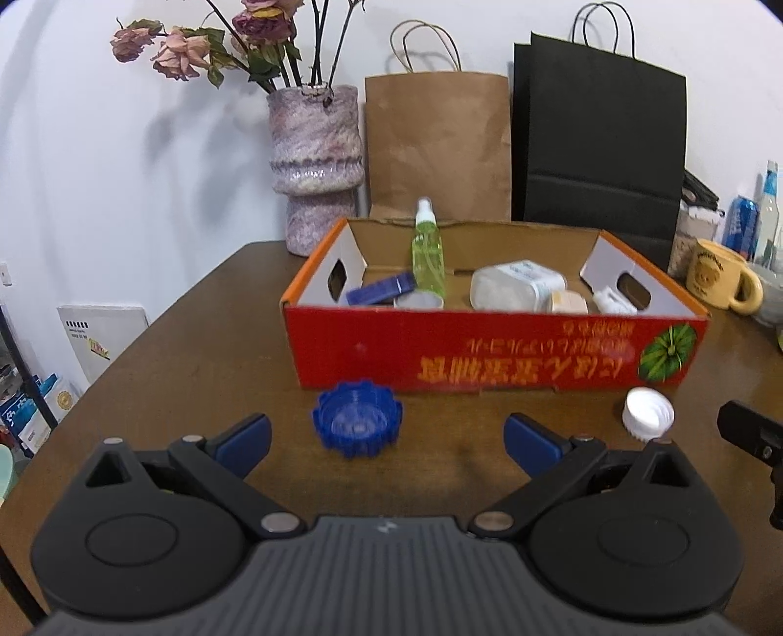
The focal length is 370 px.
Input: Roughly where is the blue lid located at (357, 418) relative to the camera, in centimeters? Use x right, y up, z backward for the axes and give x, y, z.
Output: (-1.9, -5.6, -21.8)
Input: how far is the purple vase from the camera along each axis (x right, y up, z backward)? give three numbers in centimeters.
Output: (-9.3, 25.2, -40.0)
